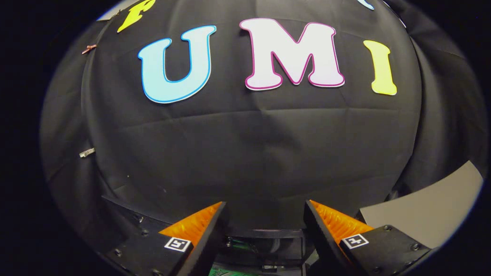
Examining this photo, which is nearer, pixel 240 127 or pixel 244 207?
pixel 240 127

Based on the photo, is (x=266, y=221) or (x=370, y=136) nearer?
(x=370, y=136)

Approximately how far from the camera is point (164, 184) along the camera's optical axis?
0.612m

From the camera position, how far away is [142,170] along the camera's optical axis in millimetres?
597

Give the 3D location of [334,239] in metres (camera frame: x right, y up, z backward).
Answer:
(0.056, -0.078, -0.068)

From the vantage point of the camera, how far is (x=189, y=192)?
616mm

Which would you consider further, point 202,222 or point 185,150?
point 185,150

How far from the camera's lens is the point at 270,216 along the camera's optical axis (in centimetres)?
63.1

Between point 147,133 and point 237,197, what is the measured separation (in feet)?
1.578

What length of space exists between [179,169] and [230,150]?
0.240 meters

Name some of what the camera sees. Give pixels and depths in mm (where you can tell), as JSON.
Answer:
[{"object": "washing machine", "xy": [286, 240]}, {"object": "black cloth wall", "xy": [253, 155], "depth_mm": 545}]

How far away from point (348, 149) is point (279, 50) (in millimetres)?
493

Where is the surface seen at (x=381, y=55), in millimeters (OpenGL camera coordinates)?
(560, 428, -371)

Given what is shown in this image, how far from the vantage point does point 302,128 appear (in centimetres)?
50.3

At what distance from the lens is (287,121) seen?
0.498m

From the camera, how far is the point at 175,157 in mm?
566

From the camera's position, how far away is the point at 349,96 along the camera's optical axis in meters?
0.454

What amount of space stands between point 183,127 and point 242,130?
0.717 feet
